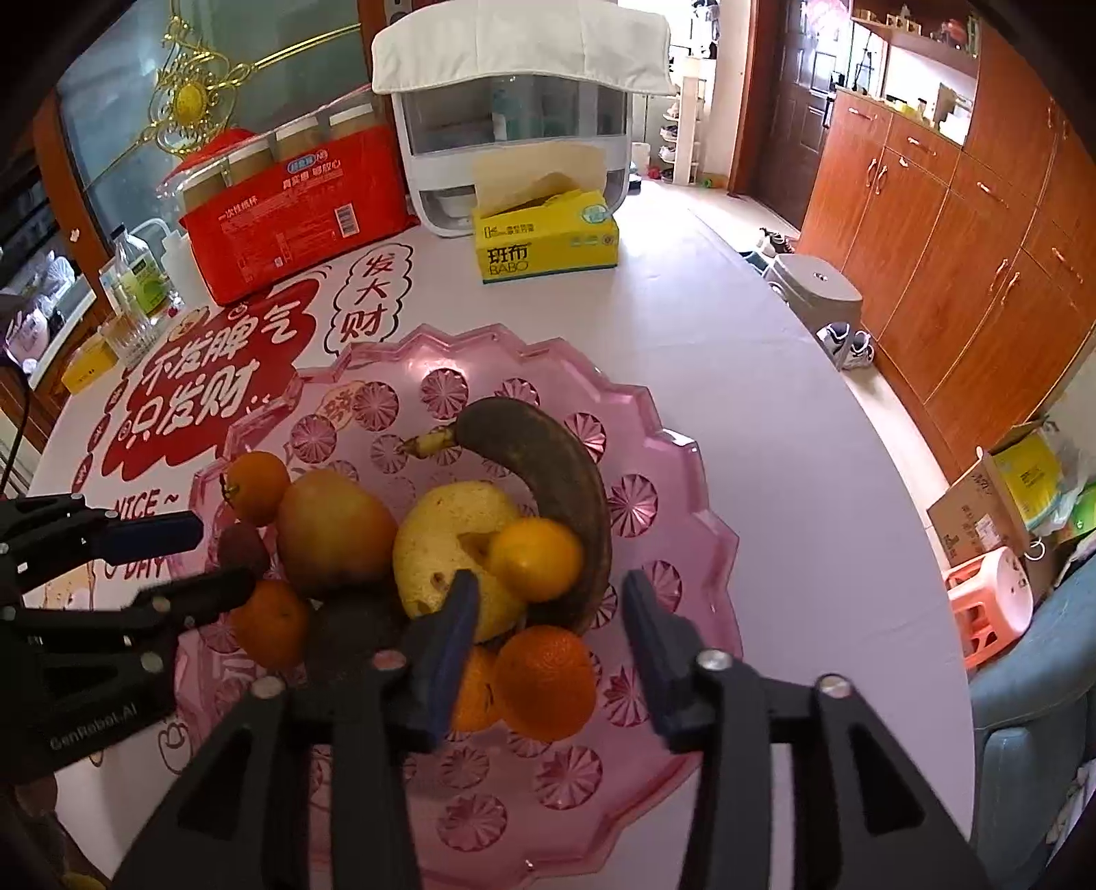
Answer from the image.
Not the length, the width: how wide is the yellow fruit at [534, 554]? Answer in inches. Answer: It's about 1.4 in across.
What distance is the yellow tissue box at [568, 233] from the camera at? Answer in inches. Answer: It's 13.1 in away.
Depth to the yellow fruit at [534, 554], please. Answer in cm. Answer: That's 15.3 cm.
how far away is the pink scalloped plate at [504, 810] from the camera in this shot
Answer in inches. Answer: Maybe 4.7 in.
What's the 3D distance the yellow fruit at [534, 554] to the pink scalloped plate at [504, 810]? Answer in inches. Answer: The distance is about 4.1 in.
